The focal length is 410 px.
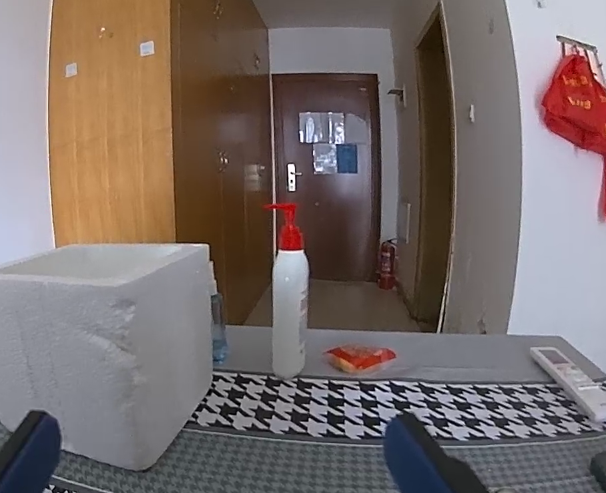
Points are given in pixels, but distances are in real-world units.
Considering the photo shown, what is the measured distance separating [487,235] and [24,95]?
1.99 meters

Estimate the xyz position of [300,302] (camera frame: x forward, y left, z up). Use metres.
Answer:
(0.452, 0.003, -0.062)

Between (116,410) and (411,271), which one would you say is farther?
(411,271)

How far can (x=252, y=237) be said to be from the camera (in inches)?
119.20

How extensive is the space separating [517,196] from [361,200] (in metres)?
2.62

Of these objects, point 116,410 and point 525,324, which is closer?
point 116,410

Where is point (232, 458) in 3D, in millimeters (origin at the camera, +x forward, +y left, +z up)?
(307, 54, -178)

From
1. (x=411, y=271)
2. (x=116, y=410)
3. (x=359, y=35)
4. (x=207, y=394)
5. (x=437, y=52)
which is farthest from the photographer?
(x=359, y=35)

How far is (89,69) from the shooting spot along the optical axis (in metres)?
1.42

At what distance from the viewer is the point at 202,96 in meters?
1.80

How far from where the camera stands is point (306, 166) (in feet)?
12.86

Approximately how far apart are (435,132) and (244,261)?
5.315 feet

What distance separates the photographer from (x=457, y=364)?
50.6cm

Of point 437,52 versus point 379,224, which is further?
point 379,224

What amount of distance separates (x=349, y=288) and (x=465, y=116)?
220.5 centimetres

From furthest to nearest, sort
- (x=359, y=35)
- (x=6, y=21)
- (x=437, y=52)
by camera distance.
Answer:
(x=359, y=35) > (x=437, y=52) > (x=6, y=21)

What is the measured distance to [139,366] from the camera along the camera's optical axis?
0.27 metres

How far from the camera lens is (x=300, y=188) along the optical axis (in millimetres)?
3951

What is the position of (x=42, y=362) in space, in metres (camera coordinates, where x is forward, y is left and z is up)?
(0.263, 0.203, -0.088)

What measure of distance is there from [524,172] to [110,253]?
4.400ft

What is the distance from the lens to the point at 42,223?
1461 millimetres

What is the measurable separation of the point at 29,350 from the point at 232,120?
229.7cm

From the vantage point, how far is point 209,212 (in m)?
1.95
